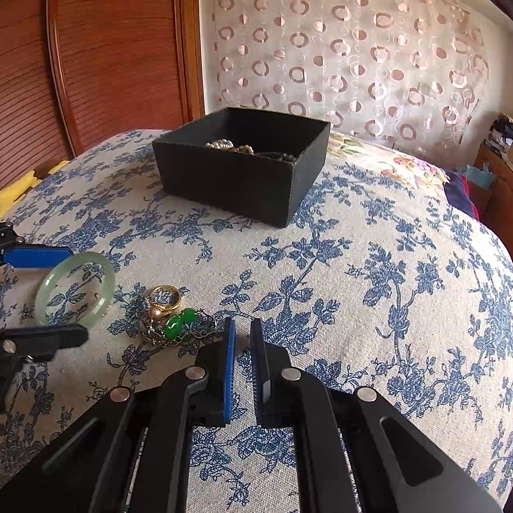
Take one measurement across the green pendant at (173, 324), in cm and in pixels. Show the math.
True size ≈ 1.4 cm
Edges: (170, 340), (176, 315)
Apparent size = √((176 − 170)² + (340 − 315)²) = 26 px
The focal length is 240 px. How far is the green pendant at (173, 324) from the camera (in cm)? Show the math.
Distance from the camera = focal length × true size / apparent size = 240 × 1.4 / 26 = 12.9 cm
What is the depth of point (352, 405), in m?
0.065
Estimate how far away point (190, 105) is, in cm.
116.3
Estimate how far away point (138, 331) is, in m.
0.133
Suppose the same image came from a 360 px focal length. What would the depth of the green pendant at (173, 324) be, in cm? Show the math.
Distance from the camera = focal length × true size / apparent size = 360 × 1.4 / 26 = 19.4 cm
